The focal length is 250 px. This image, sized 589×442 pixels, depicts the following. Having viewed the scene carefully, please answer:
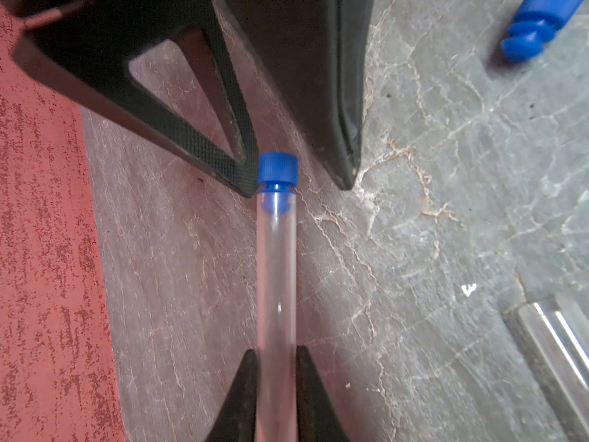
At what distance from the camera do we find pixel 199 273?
220 millimetres

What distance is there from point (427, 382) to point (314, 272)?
73mm

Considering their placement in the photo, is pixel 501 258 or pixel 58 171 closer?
pixel 501 258

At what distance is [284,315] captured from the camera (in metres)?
0.092

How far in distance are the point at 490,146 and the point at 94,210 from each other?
18.34 inches

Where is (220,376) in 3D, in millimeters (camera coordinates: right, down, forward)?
(-63, 124, 207)

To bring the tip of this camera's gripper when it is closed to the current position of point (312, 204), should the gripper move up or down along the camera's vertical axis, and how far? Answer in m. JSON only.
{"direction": "up", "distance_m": 0.059}

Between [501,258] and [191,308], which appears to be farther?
[191,308]

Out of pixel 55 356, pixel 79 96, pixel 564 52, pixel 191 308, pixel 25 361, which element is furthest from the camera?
pixel 55 356

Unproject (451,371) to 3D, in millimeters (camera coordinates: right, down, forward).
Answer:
(70, 63, 117)

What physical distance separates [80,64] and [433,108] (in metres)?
0.134

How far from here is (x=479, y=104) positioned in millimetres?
110

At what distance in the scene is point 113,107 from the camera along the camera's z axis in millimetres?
72

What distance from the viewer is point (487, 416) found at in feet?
0.361

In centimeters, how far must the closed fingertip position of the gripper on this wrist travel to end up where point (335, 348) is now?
6.4

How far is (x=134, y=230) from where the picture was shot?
293mm

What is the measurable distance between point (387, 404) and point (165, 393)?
23.9cm

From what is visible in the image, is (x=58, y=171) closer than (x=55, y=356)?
No

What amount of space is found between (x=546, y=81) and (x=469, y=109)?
23 mm

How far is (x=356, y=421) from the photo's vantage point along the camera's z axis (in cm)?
14.1

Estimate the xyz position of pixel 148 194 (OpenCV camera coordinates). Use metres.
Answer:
(-0.167, -0.028, 0.271)

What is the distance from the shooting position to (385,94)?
0.428 ft

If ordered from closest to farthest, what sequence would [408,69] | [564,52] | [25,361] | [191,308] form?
[564,52]
[408,69]
[191,308]
[25,361]

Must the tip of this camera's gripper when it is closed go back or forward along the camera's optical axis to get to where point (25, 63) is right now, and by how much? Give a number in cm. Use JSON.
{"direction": "back", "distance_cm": 3.7}

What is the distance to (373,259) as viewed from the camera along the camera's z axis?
0.443 feet

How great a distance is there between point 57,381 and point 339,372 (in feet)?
1.247

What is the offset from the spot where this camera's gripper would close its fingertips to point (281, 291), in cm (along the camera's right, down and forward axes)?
(0.1, -2.6, -0.3)
